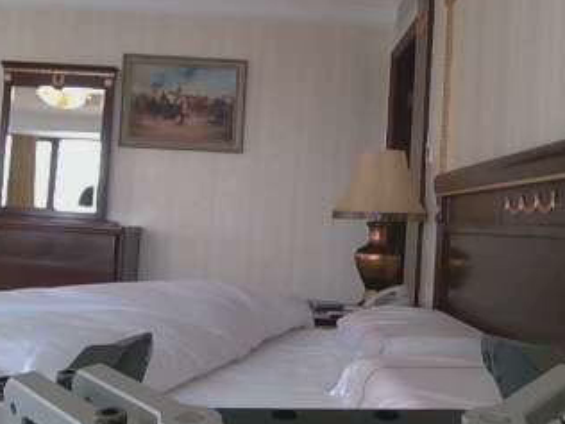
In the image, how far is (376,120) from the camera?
438.1 cm

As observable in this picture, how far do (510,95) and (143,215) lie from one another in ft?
9.11

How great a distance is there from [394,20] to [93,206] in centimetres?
220.7

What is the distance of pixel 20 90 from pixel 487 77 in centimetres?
306.5

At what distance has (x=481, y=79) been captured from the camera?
7.874 ft

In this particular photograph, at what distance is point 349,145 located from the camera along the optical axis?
172.23 inches

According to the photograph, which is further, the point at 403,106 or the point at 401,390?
the point at 403,106

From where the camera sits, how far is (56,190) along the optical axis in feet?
14.20

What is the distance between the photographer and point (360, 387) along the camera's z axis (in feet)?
4.74

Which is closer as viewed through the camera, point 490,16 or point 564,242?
point 564,242

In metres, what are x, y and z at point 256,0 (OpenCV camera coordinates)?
(-0.163, -1.335, 4.385)

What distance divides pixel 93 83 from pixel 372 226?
2150 mm

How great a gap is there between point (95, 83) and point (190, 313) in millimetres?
2976

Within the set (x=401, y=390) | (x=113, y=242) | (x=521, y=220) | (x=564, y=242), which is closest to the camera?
(x=401, y=390)

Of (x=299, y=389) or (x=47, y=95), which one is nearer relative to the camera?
(x=299, y=389)

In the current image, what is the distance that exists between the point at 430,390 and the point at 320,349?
91.3cm

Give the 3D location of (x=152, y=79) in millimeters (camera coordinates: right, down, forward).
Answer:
(-810, -831, 4367)

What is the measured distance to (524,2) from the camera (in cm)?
200.1

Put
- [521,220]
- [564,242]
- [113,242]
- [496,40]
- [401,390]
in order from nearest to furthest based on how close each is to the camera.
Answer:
[401,390] → [564,242] → [521,220] → [496,40] → [113,242]

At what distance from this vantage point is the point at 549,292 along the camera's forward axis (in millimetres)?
1626

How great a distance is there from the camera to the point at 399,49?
159.87 inches

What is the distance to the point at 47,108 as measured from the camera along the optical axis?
170.21 inches

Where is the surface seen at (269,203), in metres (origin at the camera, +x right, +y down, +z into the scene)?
(-0.082, -0.059, 4.371)
